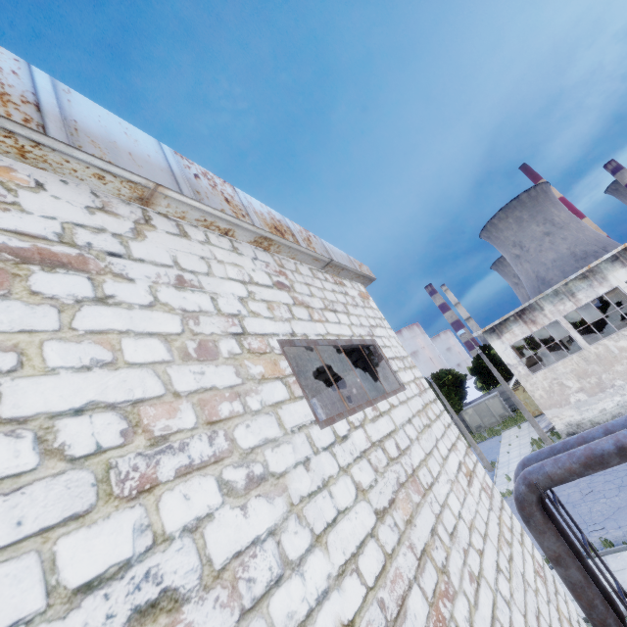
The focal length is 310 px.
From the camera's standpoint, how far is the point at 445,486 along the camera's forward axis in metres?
4.30

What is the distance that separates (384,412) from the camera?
4.28 m

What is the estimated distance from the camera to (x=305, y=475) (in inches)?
100

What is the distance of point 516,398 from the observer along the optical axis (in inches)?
809

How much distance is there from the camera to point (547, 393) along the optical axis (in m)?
23.3

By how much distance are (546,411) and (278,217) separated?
27.0 meters

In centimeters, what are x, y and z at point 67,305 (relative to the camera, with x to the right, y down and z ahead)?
(-153, -5, 194)

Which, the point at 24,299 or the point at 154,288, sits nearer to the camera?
the point at 24,299

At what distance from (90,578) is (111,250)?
208 cm

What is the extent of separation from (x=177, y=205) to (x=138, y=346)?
70.2 inches

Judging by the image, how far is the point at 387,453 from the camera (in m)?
3.70

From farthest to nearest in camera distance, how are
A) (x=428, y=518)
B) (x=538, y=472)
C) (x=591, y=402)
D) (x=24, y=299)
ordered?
(x=591, y=402)
(x=538, y=472)
(x=428, y=518)
(x=24, y=299)

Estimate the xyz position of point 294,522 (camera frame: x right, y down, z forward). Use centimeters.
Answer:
(-13, 147, 220)

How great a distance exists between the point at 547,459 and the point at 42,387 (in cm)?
1022

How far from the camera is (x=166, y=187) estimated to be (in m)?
3.04

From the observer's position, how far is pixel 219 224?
12.4ft

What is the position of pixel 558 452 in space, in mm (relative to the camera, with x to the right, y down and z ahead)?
(6593, 3724, 8422)

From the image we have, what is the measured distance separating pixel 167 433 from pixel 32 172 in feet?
7.22

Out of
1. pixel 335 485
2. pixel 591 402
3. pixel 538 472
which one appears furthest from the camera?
pixel 591 402

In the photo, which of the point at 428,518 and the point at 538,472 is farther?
the point at 538,472

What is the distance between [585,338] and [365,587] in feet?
151

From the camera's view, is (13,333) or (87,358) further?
(87,358)

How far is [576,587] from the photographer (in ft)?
23.9
